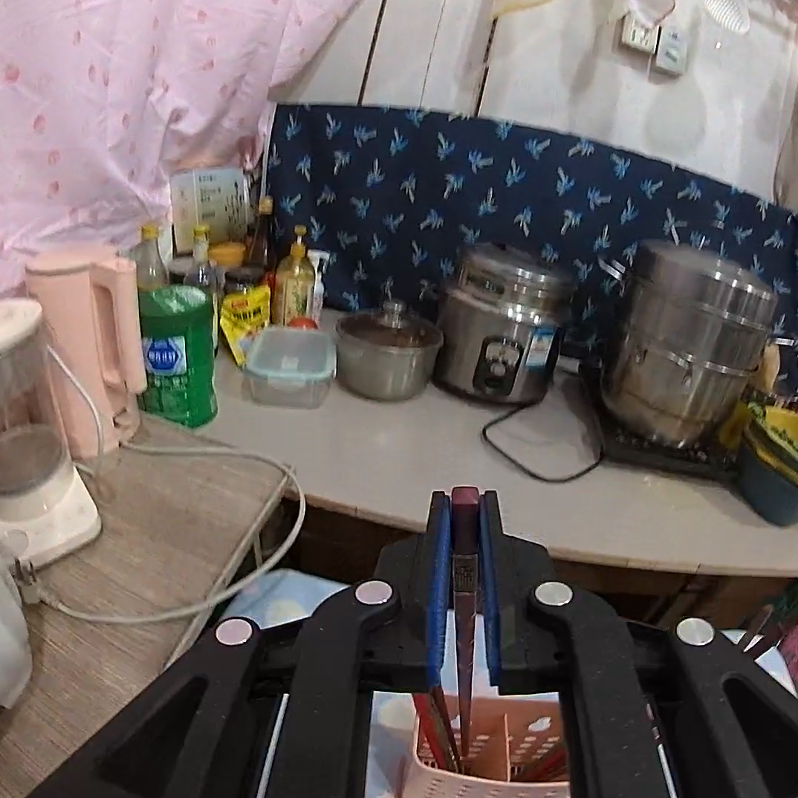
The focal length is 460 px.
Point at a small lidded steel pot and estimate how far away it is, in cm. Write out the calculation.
Location: (389, 349)
Edges: (336, 351), (438, 351)
Span in pixels = 438 - 336 = 102 px
Physical span ~ 17.3 cm
Depth = focal length * physical span / span in pixels = 460 * 17.3 / 102 = 78.0 cm
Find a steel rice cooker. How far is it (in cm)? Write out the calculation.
Location: (499, 334)
Edges: (439, 311), (556, 342)
Span in pixels = sqrt((556 - 439)**2 + (342 - 311)**2) = 121 px
Physical span ~ 21.4 cm
Depth = focal length * physical span / span in pixels = 460 * 21.4 / 121 = 81.4 cm
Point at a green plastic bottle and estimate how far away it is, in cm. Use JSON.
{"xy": [177, 357], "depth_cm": 51.5}
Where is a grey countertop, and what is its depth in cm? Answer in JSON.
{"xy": [419, 453], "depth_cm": 66.6}
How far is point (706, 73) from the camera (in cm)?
83.1
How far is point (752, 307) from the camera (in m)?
0.61
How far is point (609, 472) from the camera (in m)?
0.72
